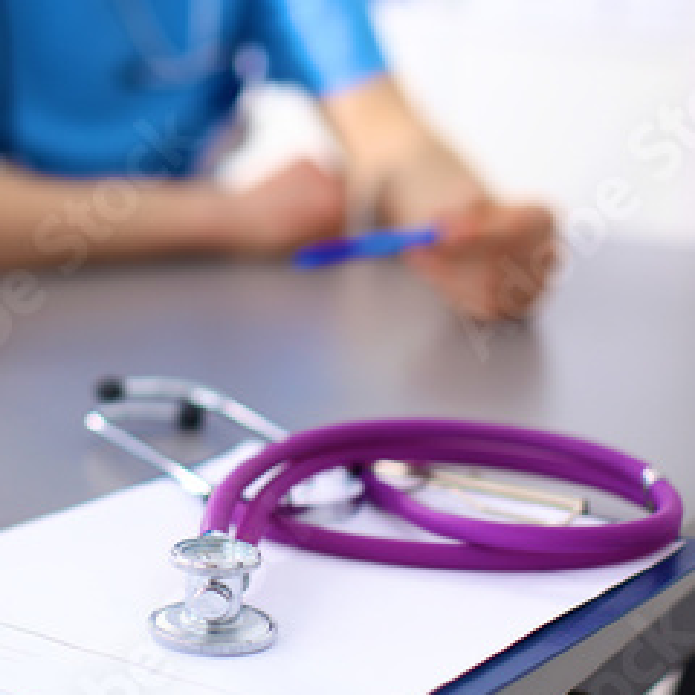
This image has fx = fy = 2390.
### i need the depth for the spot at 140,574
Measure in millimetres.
About 865 millimetres

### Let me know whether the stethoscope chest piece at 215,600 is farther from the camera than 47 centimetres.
Yes

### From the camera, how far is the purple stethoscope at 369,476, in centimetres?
About 93.1 centimetres

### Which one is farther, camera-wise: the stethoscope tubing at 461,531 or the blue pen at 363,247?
The blue pen

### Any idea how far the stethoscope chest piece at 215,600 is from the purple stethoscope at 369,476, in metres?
About 0.147 metres

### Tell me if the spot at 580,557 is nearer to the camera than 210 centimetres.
Yes

